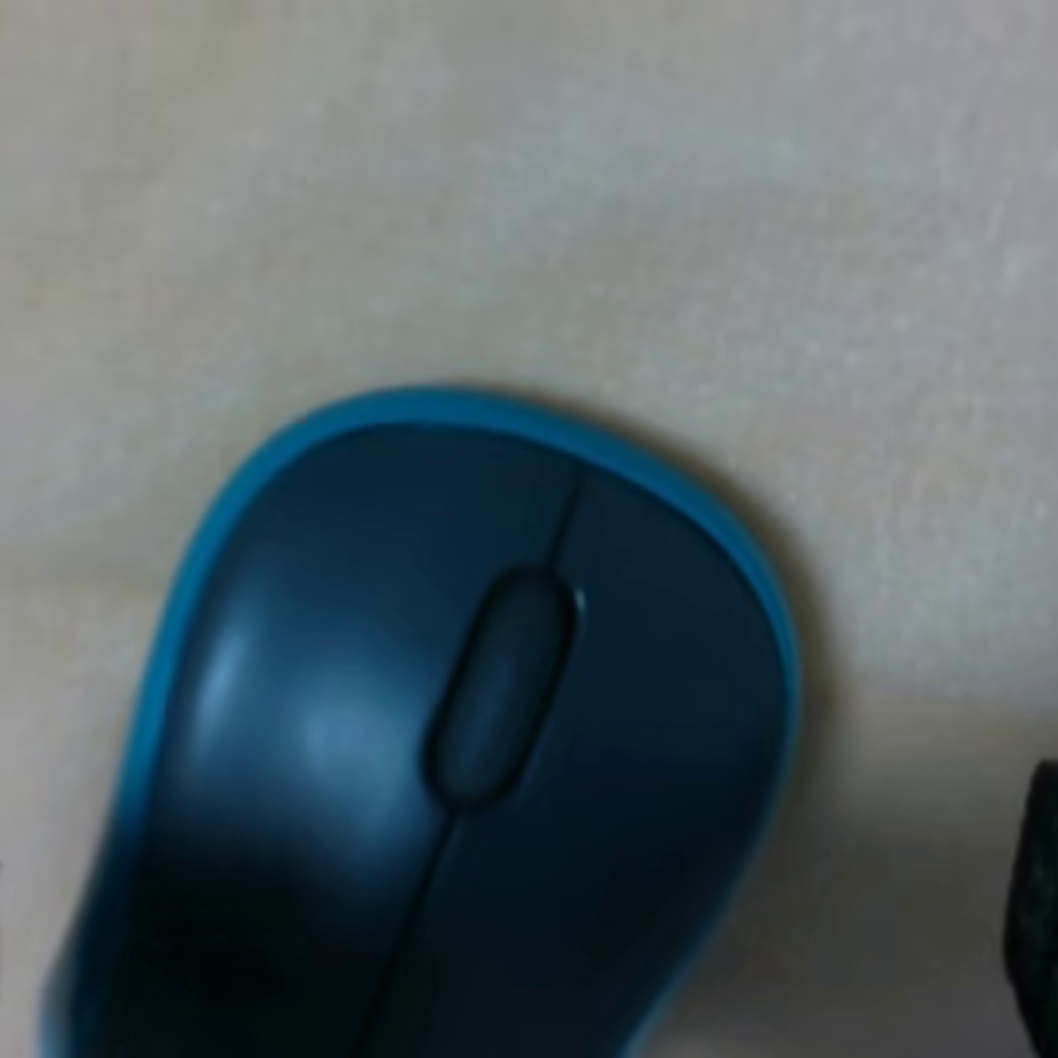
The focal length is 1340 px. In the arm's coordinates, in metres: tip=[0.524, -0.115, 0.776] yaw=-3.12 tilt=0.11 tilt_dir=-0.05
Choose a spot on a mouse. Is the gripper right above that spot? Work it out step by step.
Mouse: at (459, 754)
Spot straight below the gripper: (479, 866)
Error right in the image ≈ -0.002 m
Error up in the image ≈ 0.012 m
Image right, in the arm's axes = (cos(yaw), sin(yaw)) = (cos(-3.12), sin(-3.12)) = (-1.000, -0.022)
Image up, in the arm's axes = (-sin(yaw), cos(yaw)) = (0.022, -1.000)
Move = error right * image right + error up * image up = -0.002 * (-1.000, -0.022) + 0.012 * (0.022, -1.000) = (0.002, -0.012) m
New position = tip + move = (0.524, -0.115) + (0.002, -0.012) = (0.526, -0.127) m
Distance to move = sqrt(0.002^2 + (-0.012)^2) = 0.012 m
Lined up (within 0.02 m)? 0.012 < 0.02, so yes
